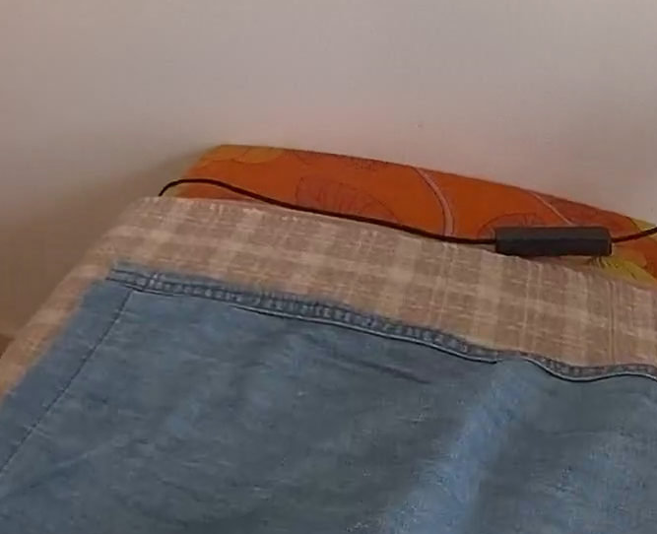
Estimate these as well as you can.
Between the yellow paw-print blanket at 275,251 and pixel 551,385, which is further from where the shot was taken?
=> not in this picture
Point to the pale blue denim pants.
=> 394,508
